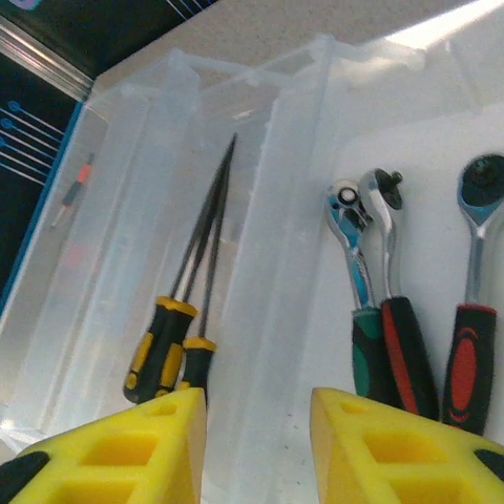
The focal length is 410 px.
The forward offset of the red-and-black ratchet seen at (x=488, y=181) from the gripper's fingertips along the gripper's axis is 5.4 inches.
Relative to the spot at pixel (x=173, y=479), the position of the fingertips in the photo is higher.
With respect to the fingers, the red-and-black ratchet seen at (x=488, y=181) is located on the right.
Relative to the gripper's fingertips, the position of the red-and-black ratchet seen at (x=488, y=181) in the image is higher.
